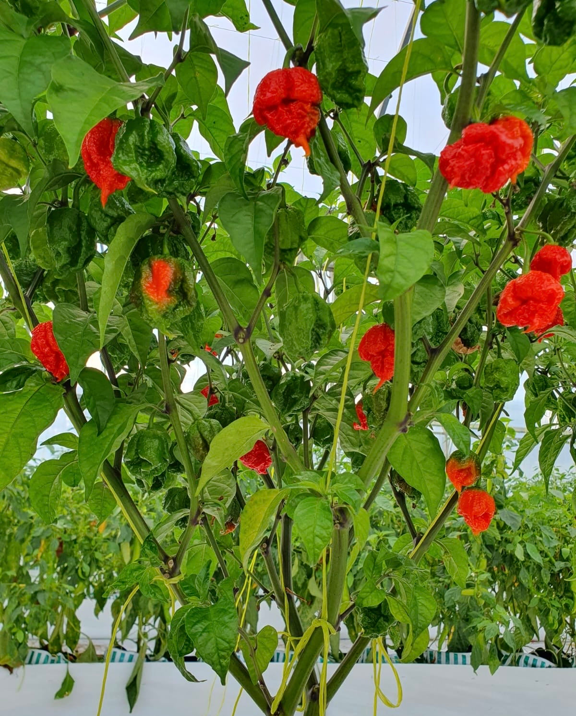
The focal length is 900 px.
1. How much is the distance from the wrinkled red pepper at (289, 104) to the red chili pepper at (488, 154)?
1. 7.5 cm
2. 11.2 cm
2. 11.2 cm
2. what is distance of pixel (543, 91) to the camera
1. 116.9 cm
2. 58.1 cm
3. 28.9 cm
4. 14.3 cm
2. 58.1 cm
3. What's the distance from my viewpoint to the green leaf at (119, 262)?
1. 50.2 cm
2. 35.3 cm
3. 71.4 cm
1. 50.2 cm
4. Find the depth of the green unripe pepper at (341, 64).
1. 49.7 cm
2. 34.4 cm
1. 49.7 cm
5. Where along the depth axis is pixel (320, 401), counting from the camera?
1. 107.8 cm
2. 68.5 cm
3. 43.6 cm
2. 68.5 cm
6. What is the depth value of the red chili pepper at (488, 154)?
1. 47.3 cm
2. 411.9 cm
3. 200.3 cm
4. 97.4 cm
1. 47.3 cm
